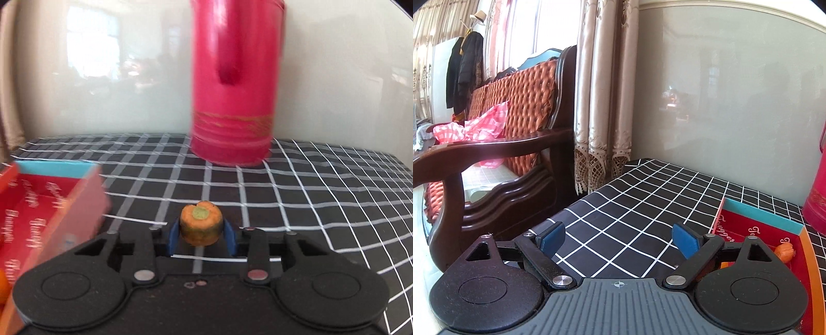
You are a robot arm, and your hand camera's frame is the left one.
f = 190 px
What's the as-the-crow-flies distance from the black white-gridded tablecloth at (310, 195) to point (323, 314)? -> 22.6cm
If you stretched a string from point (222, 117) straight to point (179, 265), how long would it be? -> 20.3cm
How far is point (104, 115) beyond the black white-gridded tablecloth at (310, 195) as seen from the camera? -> 18.4cm
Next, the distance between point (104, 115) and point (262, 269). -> 47.4cm
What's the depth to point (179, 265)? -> 14.9cm
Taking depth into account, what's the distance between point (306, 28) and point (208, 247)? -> 45.3cm
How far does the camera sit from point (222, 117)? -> 26.6cm
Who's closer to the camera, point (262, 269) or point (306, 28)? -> point (262, 269)
